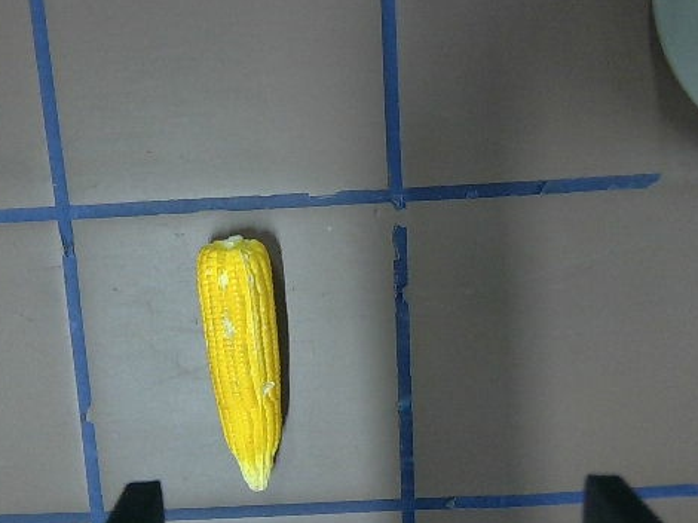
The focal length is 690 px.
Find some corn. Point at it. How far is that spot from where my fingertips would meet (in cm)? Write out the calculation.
Where the fingertips would meet: at (367, 494), depth ≈ 16.0 cm
Corn: at (236, 290), depth ≈ 45.4 cm
Forward = object depth - fingertip depth = 45.4 - 16.0 = 29.4 cm
Right of the fingertips ≈ -6.5 cm
Down from the fingertips ≈ -2.8 cm
Total distance = sqrt(forward^2 + right^2 + down^2) = sqrt(29.4^2 + (-6.5)^2 + (-2.8)^2) = 30.2 cm
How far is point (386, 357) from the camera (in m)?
0.510
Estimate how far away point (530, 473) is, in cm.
52.4
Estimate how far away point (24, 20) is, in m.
0.469
